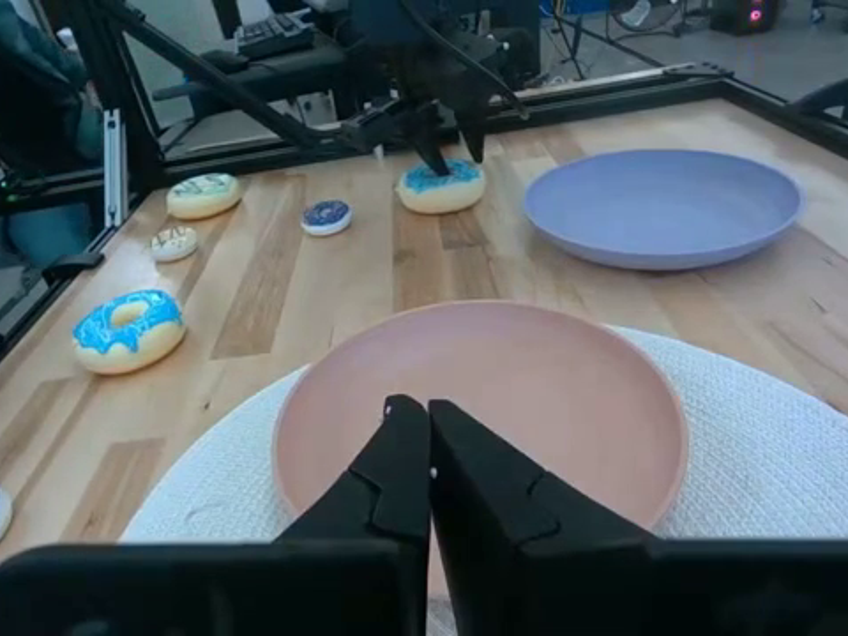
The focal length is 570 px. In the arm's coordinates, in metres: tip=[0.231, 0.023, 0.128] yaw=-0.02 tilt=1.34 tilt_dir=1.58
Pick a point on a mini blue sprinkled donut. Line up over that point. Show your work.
Mini blue sprinkled donut: at (131, 329)
Spot straight below the gripper: below the picture
Error right in the picture ≈ -0.195 m
Error up in the picture ≈ 0.255 m
Picture right, in the arm's axes = (cos(yaw), sin(yaw)) = (cos(-0.02), sin(-0.02)) = (1.000, -0.020)
Picture up, in the arm's axes = (-sin(yaw), cos(yaw)) = (0.020, 1.000)
Move = error right · picture right + error up · picture up = -0.195 · (1.000, -0.020) + 0.255 · (0.020, 1.000) = (-0.190, 0.259) m
New position = tip + move = (0.231, 0.023) + (-0.190, 0.259) = (0.041, 0.282) m
Distance to move = √((-0.190)² + 0.259²) = 0.321 m
Lined up to begin with (within 0.02 m)? 0.321 ≥ 0.02, so no
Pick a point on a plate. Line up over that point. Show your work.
Plate: at (638, 209)
Spot straight below the gripper: below the picture
Error right in the picture ≈ 0.202 m
Error up in the picture ≈ 0.369 m
Picture right, in the arm's axes = (cos(yaw), sin(yaw)) = (cos(-0.02), sin(-0.02)) = (1.000, -0.020)
Picture up, in the arm's axes = (-sin(yaw), cos(yaw)) = (0.020, 1.000)
Move = error right · picture right + error up · picture up = 0.202 · (1.000, -0.020) + 0.369 · (0.020, 1.000) = (0.209, 0.365) m
New position = tip + move = (0.231, 0.023) + (0.209, 0.365) = (0.440, 0.388) m
Distance to move = √(0.209² + 0.365²) = 0.421 m
Lined up to begin with (within 0.02 m)? 0.421 ≥ 0.02, so no
